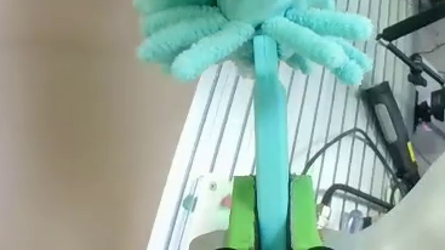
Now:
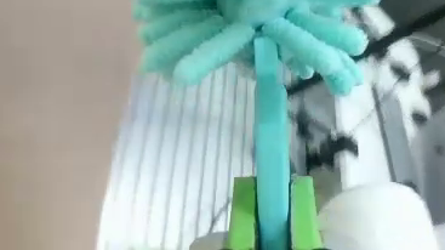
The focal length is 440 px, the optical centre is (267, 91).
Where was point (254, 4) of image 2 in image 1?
moved
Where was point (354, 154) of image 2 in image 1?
out of view
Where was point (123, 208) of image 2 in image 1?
[207, 140]
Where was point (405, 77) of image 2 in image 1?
out of view
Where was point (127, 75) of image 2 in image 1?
out of view
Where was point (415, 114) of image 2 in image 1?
out of view
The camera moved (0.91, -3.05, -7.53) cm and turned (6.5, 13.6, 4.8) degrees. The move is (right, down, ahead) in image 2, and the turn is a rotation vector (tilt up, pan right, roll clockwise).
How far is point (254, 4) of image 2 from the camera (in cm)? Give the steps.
Same point in image 1: it moved, so can't triangulate
Estimated depth ≈ 11.9 cm
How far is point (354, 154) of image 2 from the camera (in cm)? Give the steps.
Same point in image 1: out of view, so can't triangulate
Estimated depth ≈ 93.3 cm
